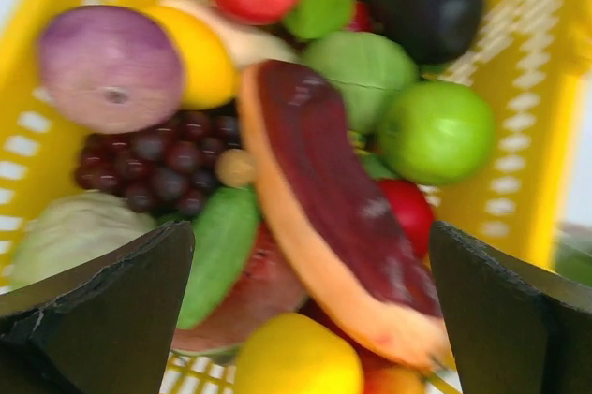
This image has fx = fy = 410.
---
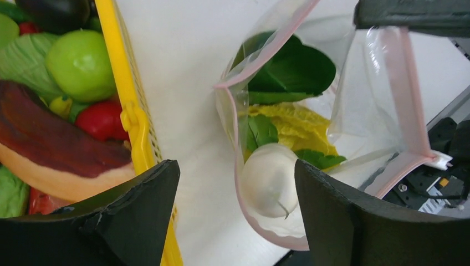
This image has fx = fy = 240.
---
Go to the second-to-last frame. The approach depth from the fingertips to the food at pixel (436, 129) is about 124 mm.
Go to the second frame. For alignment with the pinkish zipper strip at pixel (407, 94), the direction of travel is right.
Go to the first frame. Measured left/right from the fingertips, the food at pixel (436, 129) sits 84 mm right.
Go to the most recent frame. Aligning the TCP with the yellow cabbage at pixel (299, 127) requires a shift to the right.
